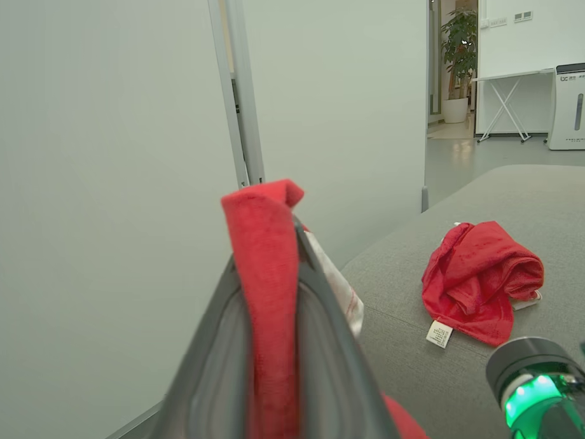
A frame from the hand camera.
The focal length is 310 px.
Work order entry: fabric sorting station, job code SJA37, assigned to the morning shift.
I want to know how far the potted plant at pixel (457, 58) is from the camera.
420.4 centimetres.
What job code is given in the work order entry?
The job code is SJA37.
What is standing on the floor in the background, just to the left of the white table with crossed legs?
It is a leafy green plant in a pale pot.
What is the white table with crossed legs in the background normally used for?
It is normally used as a surface to put things on or work at.
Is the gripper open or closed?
Closed on red fabric
Which lies at the greater depth: the pale partition panel at pixel (339, 83) or the white air purifier at pixel (578, 105)?
The white air purifier.
does the surface at (92, 108) exceed 80 centimetres in distance from the camera
No.
